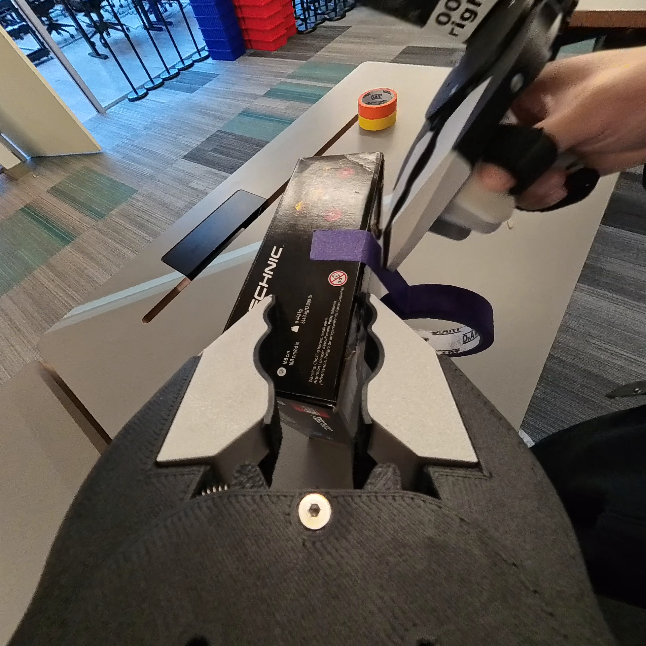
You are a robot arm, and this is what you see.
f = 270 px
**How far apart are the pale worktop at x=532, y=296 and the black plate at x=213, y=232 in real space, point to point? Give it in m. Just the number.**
0.61

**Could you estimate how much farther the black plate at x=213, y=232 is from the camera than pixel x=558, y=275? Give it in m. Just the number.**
0.17

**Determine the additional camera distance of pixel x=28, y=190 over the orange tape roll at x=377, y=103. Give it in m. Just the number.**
1.73

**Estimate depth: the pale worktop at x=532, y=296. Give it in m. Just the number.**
0.41

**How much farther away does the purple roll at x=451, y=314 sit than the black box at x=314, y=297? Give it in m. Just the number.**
0.04

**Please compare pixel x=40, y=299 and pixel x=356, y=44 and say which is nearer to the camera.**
pixel x=40, y=299

